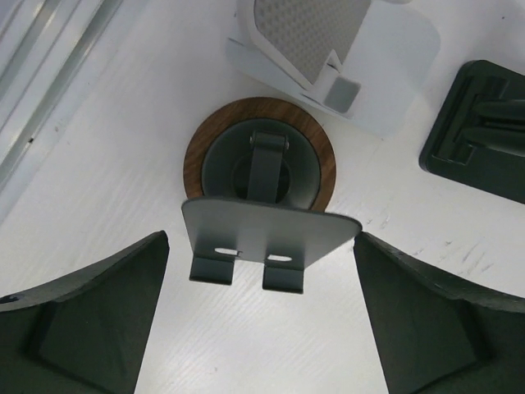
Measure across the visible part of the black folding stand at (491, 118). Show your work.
Actual size ≈ 7.1 cm
Opposite edges: (470, 186), (508, 70)
Size in pixels = sqrt((508 - 470)^2 + (186 - 70)^2) = 122 px
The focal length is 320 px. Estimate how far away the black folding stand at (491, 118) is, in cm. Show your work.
Depth = focal length * actual size / size in pixels = 320 * 7.1 / 122 = 18.6 cm
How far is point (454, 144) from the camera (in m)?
0.190
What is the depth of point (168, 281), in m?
0.222
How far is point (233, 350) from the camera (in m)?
0.245
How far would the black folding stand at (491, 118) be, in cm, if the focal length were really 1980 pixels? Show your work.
Depth = focal length * actual size / size in pixels = 1980 * 7.1 / 122 = 115.2 cm
